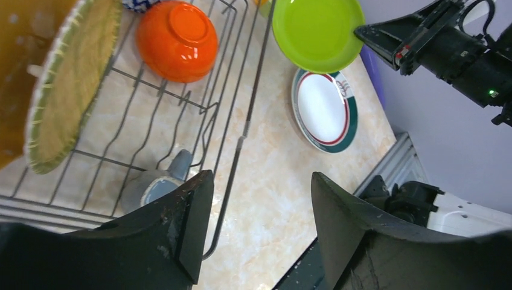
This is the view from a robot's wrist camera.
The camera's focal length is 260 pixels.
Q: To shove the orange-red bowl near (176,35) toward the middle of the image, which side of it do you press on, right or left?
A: left
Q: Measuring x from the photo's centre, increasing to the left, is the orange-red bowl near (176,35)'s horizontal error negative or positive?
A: positive
